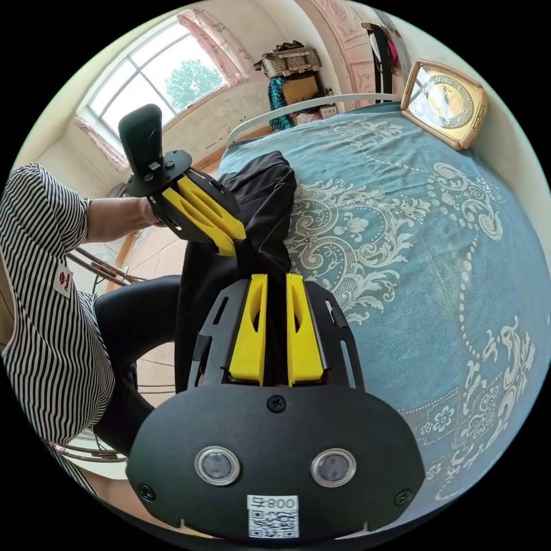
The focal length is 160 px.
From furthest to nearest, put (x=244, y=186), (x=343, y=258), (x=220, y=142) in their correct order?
1. (x=220, y=142)
2. (x=244, y=186)
3. (x=343, y=258)

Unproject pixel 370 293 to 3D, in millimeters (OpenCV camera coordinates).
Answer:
(111, 17, 173)

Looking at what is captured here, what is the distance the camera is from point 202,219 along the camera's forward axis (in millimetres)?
134

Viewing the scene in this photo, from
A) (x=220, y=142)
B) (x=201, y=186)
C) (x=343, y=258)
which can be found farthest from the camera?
(x=220, y=142)

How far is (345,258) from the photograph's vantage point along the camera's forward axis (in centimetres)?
20.3

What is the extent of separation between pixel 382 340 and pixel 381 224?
161mm

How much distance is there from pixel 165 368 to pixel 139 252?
184.6cm

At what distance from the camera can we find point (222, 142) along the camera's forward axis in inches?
69.58

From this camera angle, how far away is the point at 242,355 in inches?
2.54

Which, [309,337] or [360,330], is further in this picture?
[360,330]

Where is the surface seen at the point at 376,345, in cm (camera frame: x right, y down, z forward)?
(11.0, 7.3, 15.0)

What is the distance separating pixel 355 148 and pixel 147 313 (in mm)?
589

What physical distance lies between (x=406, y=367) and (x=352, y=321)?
84 mm

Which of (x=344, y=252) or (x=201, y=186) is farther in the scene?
(x=344, y=252)

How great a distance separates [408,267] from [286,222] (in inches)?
7.51

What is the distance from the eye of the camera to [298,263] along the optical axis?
0.744ft

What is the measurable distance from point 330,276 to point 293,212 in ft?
0.46

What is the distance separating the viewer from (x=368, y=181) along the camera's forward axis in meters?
0.24

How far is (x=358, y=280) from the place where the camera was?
0.609ft

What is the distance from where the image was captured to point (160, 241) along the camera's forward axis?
162.2 centimetres

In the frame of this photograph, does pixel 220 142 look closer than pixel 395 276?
No

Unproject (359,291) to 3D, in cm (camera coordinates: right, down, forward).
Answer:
(9.9, 1.5, 17.9)

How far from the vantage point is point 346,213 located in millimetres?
228
